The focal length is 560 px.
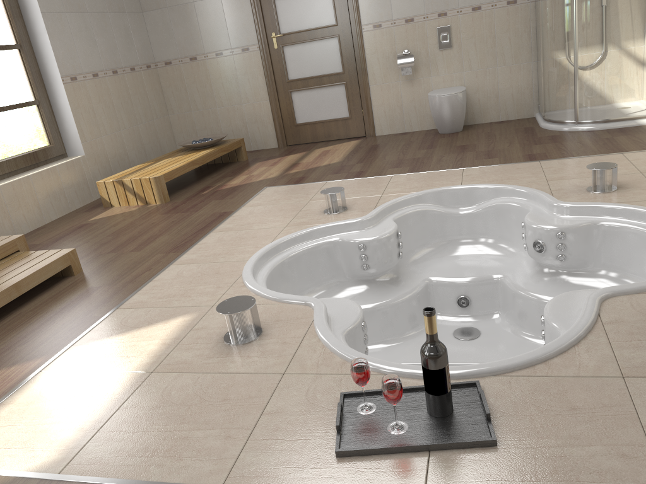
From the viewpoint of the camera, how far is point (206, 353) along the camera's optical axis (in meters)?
2.04

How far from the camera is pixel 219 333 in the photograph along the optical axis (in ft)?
7.14

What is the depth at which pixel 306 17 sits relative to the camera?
5.49 m

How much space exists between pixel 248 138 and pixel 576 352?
4.90m

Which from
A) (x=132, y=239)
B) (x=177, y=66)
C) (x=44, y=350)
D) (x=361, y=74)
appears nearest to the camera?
(x=44, y=350)

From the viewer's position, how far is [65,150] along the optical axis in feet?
16.2

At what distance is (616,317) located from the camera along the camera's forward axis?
1.82 meters

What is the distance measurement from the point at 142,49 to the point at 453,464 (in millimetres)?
5599

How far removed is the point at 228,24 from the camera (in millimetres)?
5677

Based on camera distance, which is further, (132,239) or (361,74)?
(361,74)

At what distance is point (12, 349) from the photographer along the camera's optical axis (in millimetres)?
2345

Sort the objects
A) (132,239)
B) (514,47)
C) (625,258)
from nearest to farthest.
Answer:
1. (625,258)
2. (132,239)
3. (514,47)

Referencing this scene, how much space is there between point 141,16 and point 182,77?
2.35ft

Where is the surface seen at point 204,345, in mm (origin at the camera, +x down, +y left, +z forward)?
(388, 445, 2105)

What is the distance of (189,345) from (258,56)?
4.26 m

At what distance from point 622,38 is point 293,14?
296 centimetres

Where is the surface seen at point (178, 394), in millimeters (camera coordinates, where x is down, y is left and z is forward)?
(496, 470, 1815)

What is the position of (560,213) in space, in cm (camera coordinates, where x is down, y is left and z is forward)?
(-14, -122, 288)

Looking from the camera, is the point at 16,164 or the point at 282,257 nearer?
the point at 282,257

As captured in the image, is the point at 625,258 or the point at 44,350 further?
the point at 625,258

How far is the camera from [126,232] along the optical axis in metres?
3.78

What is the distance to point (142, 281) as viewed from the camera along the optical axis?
2.86 m

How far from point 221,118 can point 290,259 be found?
3.50m
